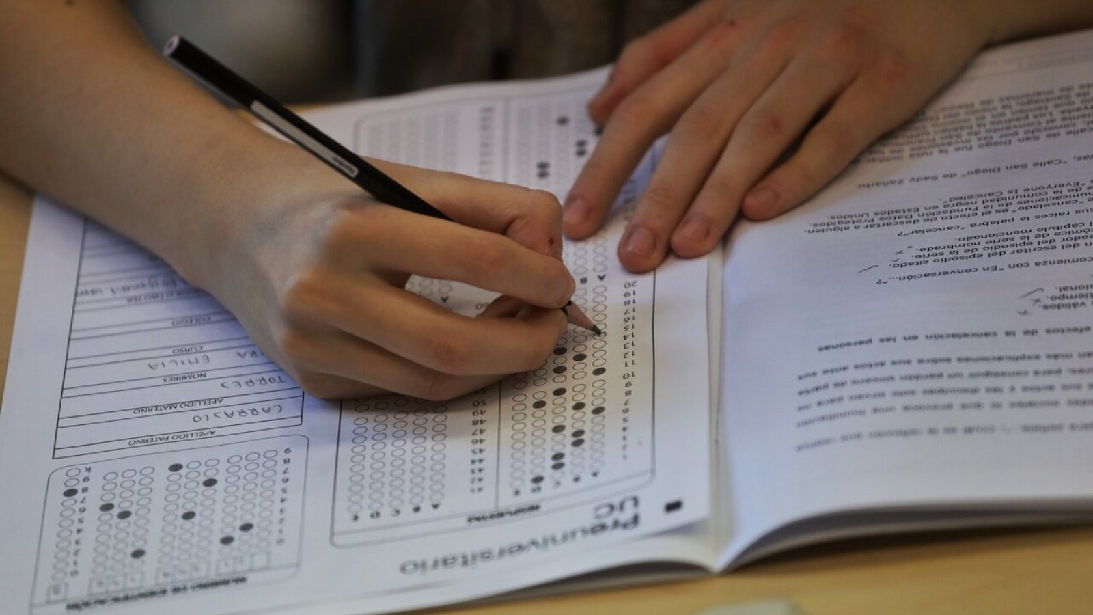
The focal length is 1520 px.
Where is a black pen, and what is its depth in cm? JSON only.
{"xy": [314, 140], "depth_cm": 45.6}
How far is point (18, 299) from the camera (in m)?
0.565
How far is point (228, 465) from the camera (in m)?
0.492
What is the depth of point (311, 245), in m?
0.477
